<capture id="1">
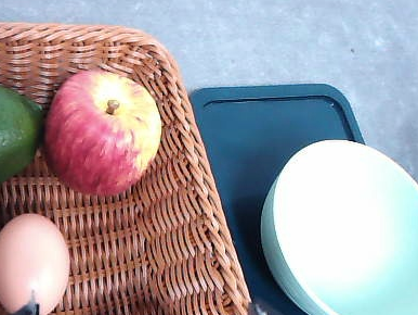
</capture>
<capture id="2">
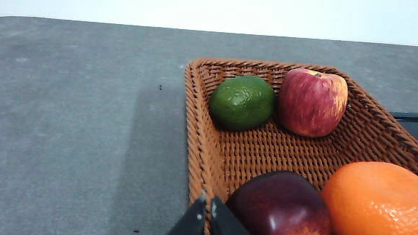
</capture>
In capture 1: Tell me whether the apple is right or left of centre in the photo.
left
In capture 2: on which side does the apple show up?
right
